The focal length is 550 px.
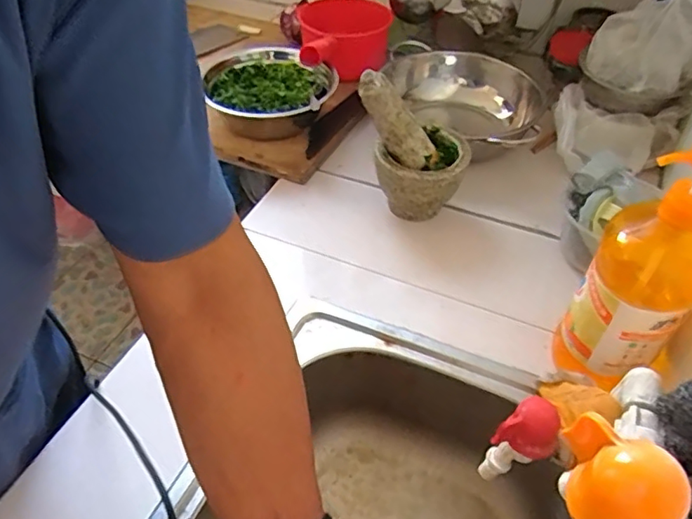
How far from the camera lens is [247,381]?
318 mm

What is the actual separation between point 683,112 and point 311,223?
1.768ft

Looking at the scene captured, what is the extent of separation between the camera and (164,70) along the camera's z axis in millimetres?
270

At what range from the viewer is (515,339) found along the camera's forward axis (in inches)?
24.93

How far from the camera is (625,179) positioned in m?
0.67

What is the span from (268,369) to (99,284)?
1437 millimetres

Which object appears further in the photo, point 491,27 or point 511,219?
point 491,27

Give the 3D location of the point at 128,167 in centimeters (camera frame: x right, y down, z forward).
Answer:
(-10.7, -4.5, 27.3)

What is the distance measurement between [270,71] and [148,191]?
669 millimetres

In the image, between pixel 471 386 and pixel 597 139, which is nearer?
pixel 471 386

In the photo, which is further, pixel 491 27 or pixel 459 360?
pixel 491 27

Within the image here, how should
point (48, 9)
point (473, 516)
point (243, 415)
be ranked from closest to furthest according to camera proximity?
1. point (48, 9)
2. point (243, 415)
3. point (473, 516)

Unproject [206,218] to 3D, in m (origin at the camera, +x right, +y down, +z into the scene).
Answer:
(-0.074, -0.022, 0.294)

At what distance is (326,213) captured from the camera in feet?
2.54

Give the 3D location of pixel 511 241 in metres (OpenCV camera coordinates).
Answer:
(0.224, -0.024, 0.753)

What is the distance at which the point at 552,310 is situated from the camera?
652 millimetres

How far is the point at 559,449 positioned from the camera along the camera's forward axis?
467 millimetres

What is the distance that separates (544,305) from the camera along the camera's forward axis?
2.167ft

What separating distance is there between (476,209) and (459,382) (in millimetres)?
303

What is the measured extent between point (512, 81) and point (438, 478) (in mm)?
616

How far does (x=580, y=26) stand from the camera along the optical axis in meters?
0.95

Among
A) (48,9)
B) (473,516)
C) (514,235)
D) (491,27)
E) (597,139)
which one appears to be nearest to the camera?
(48,9)

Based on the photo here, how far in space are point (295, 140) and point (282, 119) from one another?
43 millimetres
